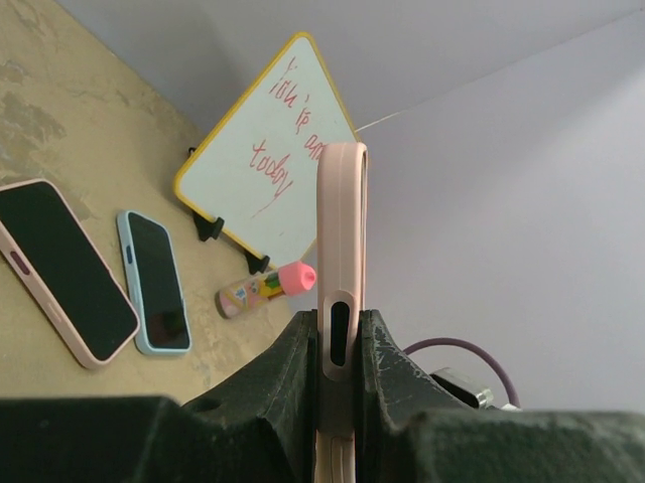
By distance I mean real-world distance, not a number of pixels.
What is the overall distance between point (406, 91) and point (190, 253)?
1.825 feet

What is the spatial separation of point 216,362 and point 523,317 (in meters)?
0.533

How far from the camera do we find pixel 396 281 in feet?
2.740

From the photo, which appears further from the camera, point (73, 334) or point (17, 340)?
point (73, 334)

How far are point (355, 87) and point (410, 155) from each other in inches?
7.11

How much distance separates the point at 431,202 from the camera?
852 millimetres

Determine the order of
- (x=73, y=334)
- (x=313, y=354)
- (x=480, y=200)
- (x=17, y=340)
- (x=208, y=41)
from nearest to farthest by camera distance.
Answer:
(x=313, y=354), (x=17, y=340), (x=73, y=334), (x=208, y=41), (x=480, y=200)

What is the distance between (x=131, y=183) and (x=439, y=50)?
23.34 inches

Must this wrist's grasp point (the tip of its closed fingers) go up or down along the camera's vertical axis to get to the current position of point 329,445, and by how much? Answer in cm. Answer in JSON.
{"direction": "down", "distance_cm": 3.0}

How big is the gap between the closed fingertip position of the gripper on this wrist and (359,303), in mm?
31

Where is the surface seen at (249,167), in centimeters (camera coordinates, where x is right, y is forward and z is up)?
(-10.0, 61.9, 10.3)

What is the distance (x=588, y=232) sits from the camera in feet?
2.444

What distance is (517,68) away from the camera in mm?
869

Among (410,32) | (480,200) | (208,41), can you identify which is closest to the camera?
(208,41)

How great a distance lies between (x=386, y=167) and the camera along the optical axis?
902mm

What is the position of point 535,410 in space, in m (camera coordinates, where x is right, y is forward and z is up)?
(0.016, 0.032, -0.013)

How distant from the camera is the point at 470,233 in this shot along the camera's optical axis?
81.3 centimetres

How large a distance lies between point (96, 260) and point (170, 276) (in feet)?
0.342

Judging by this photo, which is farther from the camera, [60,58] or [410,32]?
[410,32]

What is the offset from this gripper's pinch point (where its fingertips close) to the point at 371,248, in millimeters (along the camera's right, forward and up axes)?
(93, 720, 13)

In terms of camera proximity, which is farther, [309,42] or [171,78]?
[171,78]

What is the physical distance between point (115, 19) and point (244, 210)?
29.0 centimetres

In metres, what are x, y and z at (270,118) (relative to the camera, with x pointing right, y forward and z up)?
(-0.070, 0.606, 0.169)

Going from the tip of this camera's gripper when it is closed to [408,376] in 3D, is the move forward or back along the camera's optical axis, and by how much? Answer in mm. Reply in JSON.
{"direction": "back", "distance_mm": 62}

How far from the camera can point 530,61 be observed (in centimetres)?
86.4

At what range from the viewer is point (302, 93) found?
626 mm

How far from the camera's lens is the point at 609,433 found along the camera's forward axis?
0.030 m
